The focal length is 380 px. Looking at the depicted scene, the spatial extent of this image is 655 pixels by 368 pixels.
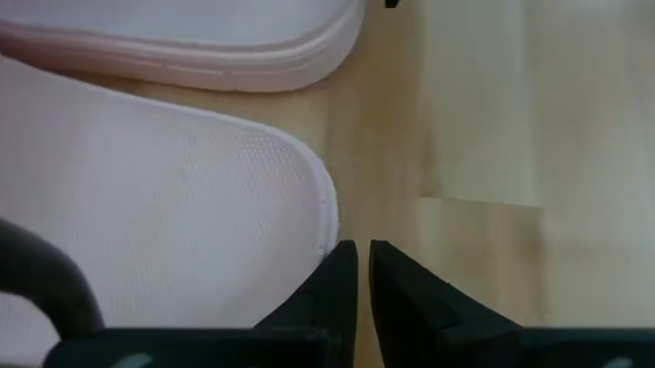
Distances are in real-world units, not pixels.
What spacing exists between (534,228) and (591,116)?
0.172ft

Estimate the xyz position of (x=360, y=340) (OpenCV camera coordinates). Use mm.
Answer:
(10, 48, 114)

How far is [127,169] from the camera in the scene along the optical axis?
124mm

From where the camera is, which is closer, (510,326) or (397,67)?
(510,326)

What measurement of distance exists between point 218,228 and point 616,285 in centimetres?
12.8

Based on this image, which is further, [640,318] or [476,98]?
[476,98]

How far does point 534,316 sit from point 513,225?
0.097 ft

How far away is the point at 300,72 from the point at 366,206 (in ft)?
0.176

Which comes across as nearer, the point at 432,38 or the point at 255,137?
the point at 255,137

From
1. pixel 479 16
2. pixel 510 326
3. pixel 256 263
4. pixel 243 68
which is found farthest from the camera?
pixel 479 16

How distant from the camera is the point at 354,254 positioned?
0.312 feet

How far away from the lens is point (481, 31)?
0.506 feet

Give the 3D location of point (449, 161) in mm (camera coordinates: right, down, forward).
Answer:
(44, -8, 134)

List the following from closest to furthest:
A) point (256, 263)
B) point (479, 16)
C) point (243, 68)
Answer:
point (256, 263)
point (243, 68)
point (479, 16)

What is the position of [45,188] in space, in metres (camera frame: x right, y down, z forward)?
(-0.093, 0.001, 0.123)

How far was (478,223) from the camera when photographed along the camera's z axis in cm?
12.6

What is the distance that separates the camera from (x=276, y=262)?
0.371 ft

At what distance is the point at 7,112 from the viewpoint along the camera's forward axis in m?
0.130

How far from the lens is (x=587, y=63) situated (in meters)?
0.148

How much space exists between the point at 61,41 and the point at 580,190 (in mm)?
192

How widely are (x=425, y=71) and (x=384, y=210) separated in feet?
0.196

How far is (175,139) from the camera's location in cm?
12.6

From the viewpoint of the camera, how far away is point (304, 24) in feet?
0.425
